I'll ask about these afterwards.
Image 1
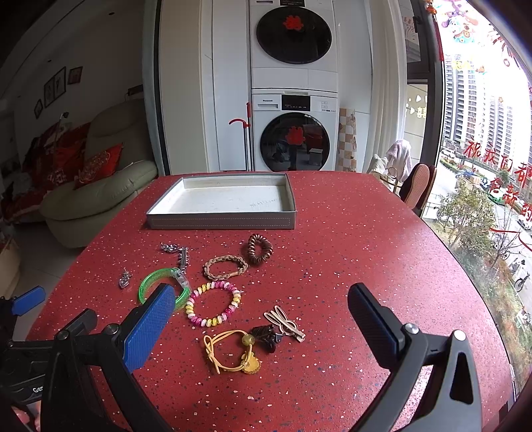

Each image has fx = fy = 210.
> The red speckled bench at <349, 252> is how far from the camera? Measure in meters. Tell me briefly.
0.310 m, roughly.
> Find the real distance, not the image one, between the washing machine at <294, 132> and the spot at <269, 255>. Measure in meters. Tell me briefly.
Close to 1.242 m.
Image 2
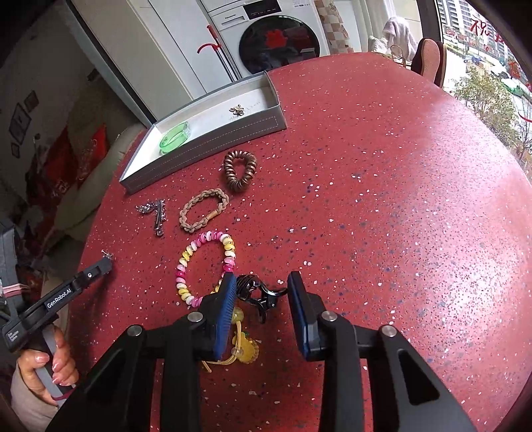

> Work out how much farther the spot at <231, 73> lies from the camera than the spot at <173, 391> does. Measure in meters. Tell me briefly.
Estimated 0.842 m.
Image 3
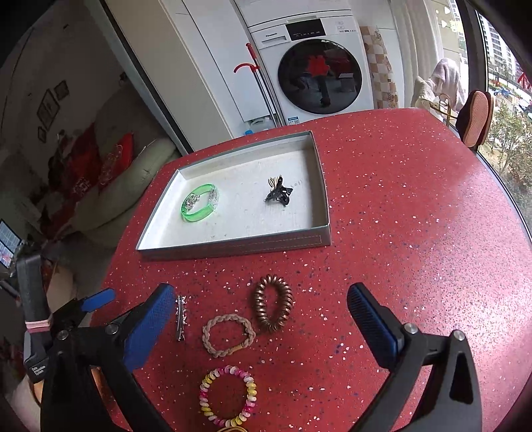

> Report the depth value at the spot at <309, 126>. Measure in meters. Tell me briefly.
0.405 m or so.
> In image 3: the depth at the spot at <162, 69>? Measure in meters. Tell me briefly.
0.693 m, roughly.
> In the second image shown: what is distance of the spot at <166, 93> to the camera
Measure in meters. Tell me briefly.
About 0.848 m.
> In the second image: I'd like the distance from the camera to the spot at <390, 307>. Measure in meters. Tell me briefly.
Around 0.110 m.
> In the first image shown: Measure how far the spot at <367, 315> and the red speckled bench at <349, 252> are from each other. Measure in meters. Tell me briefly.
That's roughly 0.249 m.
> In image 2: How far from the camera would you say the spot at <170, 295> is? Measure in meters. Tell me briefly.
0.178 m.
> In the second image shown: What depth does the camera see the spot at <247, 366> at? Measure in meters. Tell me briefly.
I'd estimate 0.123 m.
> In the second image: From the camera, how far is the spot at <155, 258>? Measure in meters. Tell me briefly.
Roughly 0.212 m from the viewpoint.
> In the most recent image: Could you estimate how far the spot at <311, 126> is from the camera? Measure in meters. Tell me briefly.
0.401 m or so.
